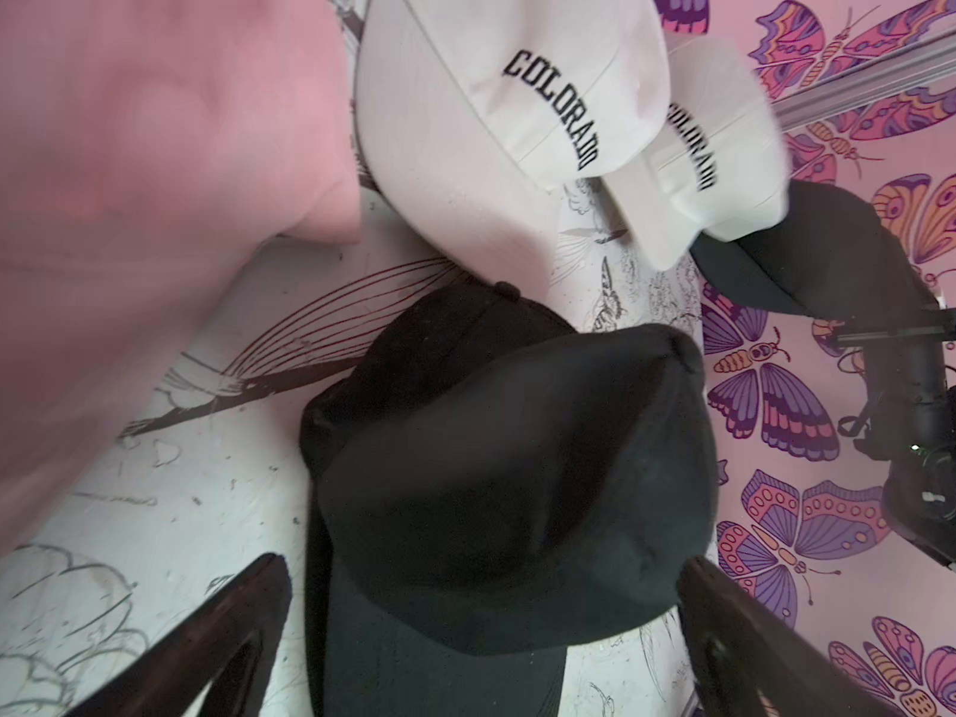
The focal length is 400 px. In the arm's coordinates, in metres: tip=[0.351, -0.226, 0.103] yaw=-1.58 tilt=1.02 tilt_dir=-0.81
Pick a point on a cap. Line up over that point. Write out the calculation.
Cap: pixel (511, 98)
Where the gripper would land: (350, 535)
Offset right in the picture ≈ 0.075 m
Offset up in the picture ≈ 0.193 m
Picture right, in the arm's axes = (cos(yaw), sin(yaw)) = (cos(-1.58), sin(-1.58)) = (-0.009, -1.000)
Picture up, in the arm's axes = (-sin(yaw), cos(yaw)) = (1.000, -0.009)
Move = offset right × picture right + offset up × picture up = 0.075 × (-0.009, -1.000) + 0.193 × (1.000, -0.009) = (0.192, -0.077) m
New position = tip + move = (0.351, -0.226) + (0.192, -0.077) = (0.543, -0.303) m
Length of the move = √(0.192² + (-0.077)²) = 0.207 m
Lined up before moving (within 0.02 m)? 0.207 ≥ 0.02, so no
